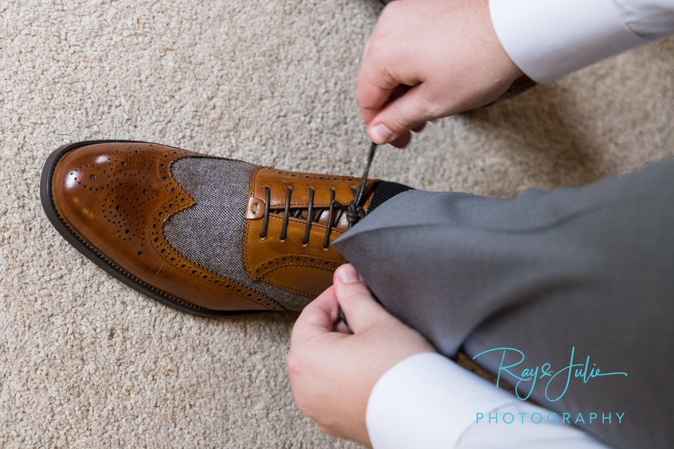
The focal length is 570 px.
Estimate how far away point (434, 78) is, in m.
0.30
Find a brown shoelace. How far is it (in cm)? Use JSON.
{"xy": [316, 213], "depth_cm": 38.7}
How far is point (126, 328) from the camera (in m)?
0.39
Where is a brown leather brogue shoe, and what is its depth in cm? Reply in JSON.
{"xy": [200, 224], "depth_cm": 37.7}
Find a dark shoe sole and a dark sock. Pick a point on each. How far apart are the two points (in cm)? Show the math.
Dark shoe sole: pixel (98, 255), depth ≈ 37.5 cm
Dark sock: pixel (385, 193), depth ≈ 37.1 cm
Gap in the image plane ≈ 19.2 cm
Depth gap = 37.5 − 37.1 = 0.4 cm
Total distance = √(gap in the image plane² + depth gap²) = √(19.2² + 0.4²) = 19.2 cm
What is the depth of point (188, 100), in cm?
41.5
